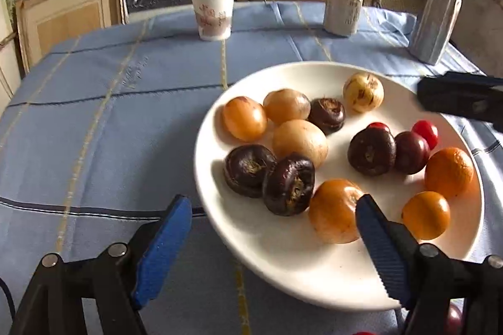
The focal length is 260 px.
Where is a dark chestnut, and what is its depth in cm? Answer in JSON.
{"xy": [289, 180], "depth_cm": 16.2}
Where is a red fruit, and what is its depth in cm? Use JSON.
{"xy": [423, 127], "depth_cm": 22.3}
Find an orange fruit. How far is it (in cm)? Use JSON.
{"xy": [426, 214], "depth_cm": 15.0}
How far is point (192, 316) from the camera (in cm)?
13.2
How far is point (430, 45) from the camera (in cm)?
37.7
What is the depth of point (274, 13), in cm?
47.6
